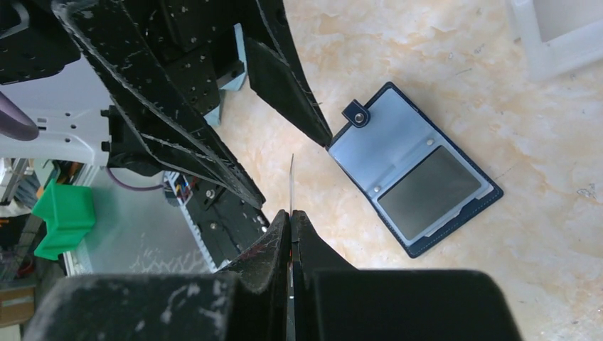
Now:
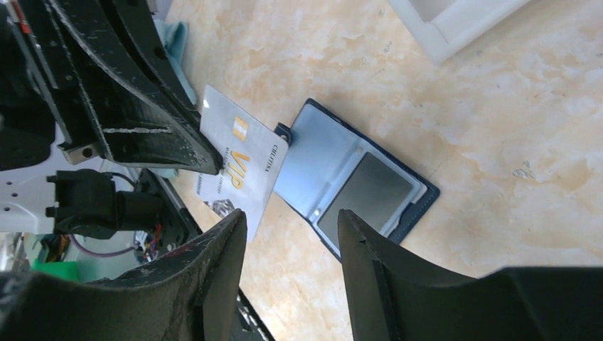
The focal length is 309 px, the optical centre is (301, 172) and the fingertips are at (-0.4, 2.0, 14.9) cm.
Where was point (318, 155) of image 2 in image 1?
[388, 138]
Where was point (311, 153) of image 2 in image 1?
[381, 135]
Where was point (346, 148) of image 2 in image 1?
[419, 138]
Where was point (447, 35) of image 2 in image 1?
[558, 58]
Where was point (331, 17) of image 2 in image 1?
[424, 2]
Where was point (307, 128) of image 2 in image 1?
[384, 110]
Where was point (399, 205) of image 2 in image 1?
[465, 198]
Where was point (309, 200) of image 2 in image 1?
[371, 177]
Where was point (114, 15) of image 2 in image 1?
out of view
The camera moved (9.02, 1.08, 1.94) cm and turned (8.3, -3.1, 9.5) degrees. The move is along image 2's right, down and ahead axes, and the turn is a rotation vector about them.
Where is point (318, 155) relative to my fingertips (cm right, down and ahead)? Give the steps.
Same point in image 1: (388, 138)
Lens distortion: small
Without the rotation = (388, 138) rotated by (-8.3, 3.1, -9.5) degrees = (402, 167)
Disparity in x = 402 - 318 = 84 px
Pixels from centre = 402 - 301 = 101 px
Depth = (focal length * move right - pixels from centre * move ahead) / disparity = (309 * 9.02 - 101 * 1.94) / 84 = (2787.18 - 195.94) / 84 = 2591.24 / 84 = 30.8 cm
Right of the camera = (x - centre x) * depth / focal length = (318 - 301) * 30.8 / 309 = 1.7 cm
Down from the camera = (y - centre y) * depth / focal length = (155 - 172) * 30.8 / 309 = -1.7 cm
From the fingertips = (right, down, depth) - fingertips = (1.7, -1.7, 30.8) - (-0.4, 2.0, 14.9) = (2.1, -3.7, 15.9) cm
Would the fingertips close on that exact spot? no
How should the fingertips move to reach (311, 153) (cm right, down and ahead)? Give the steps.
Same point in image 1: (381, 135)
Lens distortion: small
Without the rotation = (381, 135) rotated by (-8.3, 3.1, -9.5) degrees = (395, 165)
Disparity in x = 395 - 311 = 84 px
Pixels from centre = 395 - 301 = 94 px
Depth = (focal length * move right - pixels from centre * move ahead) / disparity = (309 * 9.02 - 94 * 1.94) / 84 = (2787.18 - 182.36) / 84 = 2604.82 / 84 = 31.0 cm
Right of the camera = (x - centre x) * depth / focal length = (311 - 301) * 31.0 / 309 = 1.0 cm
Down from the camera = (y - centre y) * depth / focal length = (153 - 172) * 31.0 / 309 = -1.9 cm
From the fingertips = (right, down, depth) - fingertips = (1.0, -1.9, 31.0) - (-0.4, 2.0, 14.9) = (1.4, -3.9, 16.1) cm
Would the fingertips close on that exact spot? no
